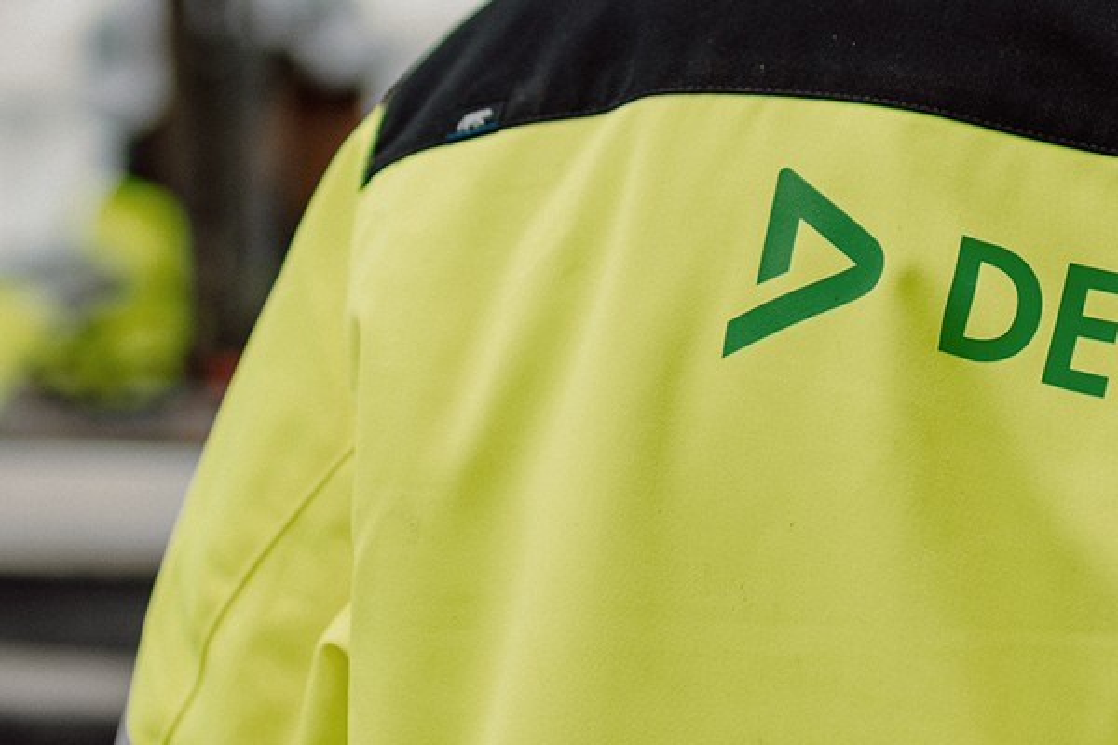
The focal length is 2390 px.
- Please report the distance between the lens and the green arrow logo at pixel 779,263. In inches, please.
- 43.5 inches
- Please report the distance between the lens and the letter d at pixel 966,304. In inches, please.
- 42.7 inches
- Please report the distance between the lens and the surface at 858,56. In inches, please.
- 43.7 inches
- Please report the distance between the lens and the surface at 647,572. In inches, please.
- 43.9 inches
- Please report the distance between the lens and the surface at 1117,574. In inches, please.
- 41.4 inches
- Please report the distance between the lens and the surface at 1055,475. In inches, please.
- 42.1 inches
